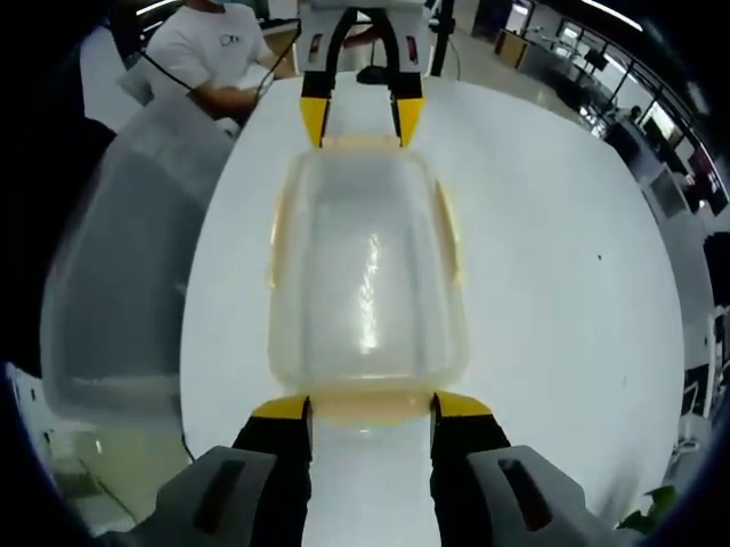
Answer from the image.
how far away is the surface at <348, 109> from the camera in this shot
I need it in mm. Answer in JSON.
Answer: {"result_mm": 339}
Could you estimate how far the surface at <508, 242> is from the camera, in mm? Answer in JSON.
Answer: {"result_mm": 256}
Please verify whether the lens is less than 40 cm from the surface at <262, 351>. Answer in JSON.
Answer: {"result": true}
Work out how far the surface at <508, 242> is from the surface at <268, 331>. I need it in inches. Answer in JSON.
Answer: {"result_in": 11.2}
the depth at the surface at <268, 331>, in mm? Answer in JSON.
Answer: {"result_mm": 217}
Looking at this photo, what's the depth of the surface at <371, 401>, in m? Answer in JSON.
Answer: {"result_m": 0.117}
